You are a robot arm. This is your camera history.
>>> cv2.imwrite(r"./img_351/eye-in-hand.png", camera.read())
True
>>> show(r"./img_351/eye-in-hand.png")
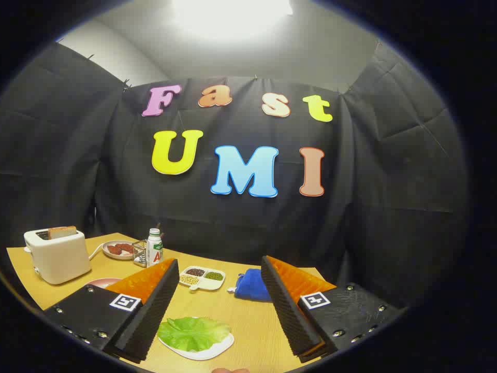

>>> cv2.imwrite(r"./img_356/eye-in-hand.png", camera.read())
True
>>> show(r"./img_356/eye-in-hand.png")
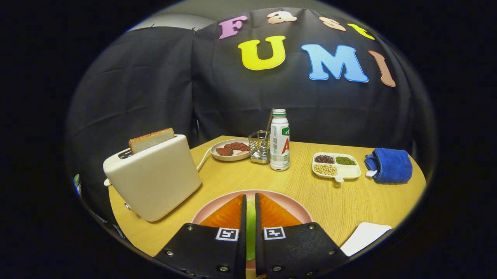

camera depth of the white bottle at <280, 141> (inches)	13.4
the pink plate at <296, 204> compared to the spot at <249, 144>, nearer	pink plate at <296, 204>
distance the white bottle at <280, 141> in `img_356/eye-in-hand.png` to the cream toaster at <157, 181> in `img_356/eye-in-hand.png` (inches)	12.8
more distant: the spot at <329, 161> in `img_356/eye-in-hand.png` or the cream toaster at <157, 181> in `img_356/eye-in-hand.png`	spot at <329, 161> in `img_356/eye-in-hand.png`
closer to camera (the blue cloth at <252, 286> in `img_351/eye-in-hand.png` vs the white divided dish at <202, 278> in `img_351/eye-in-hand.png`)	blue cloth
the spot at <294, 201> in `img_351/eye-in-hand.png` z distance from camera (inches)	31.6
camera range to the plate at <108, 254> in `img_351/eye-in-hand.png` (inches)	17.8
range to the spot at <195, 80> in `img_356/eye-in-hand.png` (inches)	30.4
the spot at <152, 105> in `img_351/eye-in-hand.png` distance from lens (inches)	33.5
